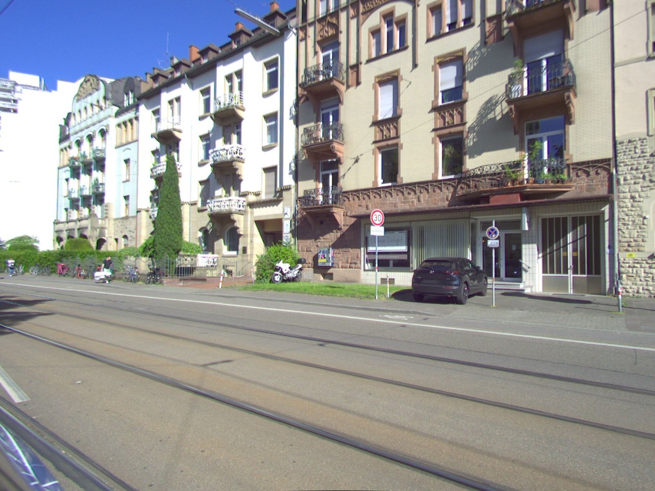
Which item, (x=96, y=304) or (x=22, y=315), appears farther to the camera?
(x=96, y=304)

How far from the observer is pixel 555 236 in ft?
53.6

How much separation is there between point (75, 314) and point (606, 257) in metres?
17.8

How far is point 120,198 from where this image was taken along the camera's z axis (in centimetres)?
4004

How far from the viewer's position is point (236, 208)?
27558 millimetres

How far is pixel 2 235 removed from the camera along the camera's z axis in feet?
228

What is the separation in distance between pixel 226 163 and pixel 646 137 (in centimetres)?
2296

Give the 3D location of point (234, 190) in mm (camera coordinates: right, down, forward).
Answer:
(-6502, -3726, 28892)

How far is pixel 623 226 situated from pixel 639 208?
0.77 m

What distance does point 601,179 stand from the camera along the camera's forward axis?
15.1 metres

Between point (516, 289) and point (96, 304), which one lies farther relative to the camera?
point (516, 289)

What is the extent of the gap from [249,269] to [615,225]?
20.4m

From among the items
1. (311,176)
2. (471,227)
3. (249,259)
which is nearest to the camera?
(471,227)

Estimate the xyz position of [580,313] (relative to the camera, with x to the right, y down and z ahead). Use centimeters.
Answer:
(708, 186, 1120)

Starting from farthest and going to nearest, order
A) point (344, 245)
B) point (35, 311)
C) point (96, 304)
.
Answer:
point (344, 245)
point (96, 304)
point (35, 311)

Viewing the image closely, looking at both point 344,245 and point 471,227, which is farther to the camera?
point 344,245

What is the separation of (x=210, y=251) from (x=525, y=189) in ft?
73.8

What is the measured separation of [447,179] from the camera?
19011 millimetres

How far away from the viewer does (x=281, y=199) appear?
26105 mm

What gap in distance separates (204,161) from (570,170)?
2534 cm

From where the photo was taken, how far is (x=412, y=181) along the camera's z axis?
2022cm

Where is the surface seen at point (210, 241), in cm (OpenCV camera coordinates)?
(-876, -32, 3088)

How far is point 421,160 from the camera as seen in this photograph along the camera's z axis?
19945mm
